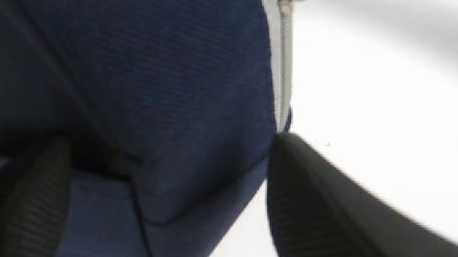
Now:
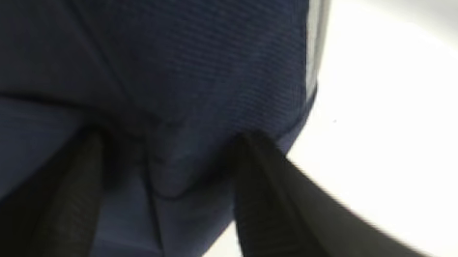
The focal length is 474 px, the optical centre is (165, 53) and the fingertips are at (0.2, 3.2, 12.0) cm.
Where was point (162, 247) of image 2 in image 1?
out of view
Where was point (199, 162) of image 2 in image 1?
[185, 191]
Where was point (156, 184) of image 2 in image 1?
[146, 213]
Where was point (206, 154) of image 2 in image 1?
[190, 183]
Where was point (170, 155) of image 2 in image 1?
[156, 187]
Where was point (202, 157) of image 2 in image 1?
[186, 186]
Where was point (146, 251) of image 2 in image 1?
out of view
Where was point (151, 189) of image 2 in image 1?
[141, 218]
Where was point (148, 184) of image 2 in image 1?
[138, 213]
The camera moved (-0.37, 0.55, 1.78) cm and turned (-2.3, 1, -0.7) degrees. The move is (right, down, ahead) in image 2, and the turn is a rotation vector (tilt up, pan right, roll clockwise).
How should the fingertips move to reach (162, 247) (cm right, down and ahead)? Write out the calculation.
Same point in image 1: out of view, so can't triangulate
Depth by eye ~ 13.7 cm
Right of the camera = (x - centre x) * depth / focal length = (162 - 165) * 13.7 / 474 = -0.1 cm
Down from the camera = (y - centre y) * depth / focal length = (247 - 53) * 13.7 / 474 = 5.6 cm
Offset = (right, down, depth) - fingertips = (-0.1, 5.6, 13.7) - (0.2, 3.2, 12.0) = (-0.3, 2.4, 1.7) cm
Would the fingertips close on that exact spot? no
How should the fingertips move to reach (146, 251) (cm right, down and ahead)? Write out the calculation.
Same point in image 1: out of view, so can't triangulate
Depth by eye ~ 14.2 cm
Right of the camera = (x - centre x) * depth / focal length = (146 - 165) * 14.2 / 474 = -0.6 cm
Down from the camera = (y - centre y) * depth / focal length = (251 - 53) * 14.2 / 474 = 5.9 cm
Offset = (right, down, depth) - fingertips = (-0.6, 5.9, 14.2) - (0.2, 3.2, 12.0) = (-0.8, 2.7, 2.2) cm
Would the fingertips close on that exact spot? no
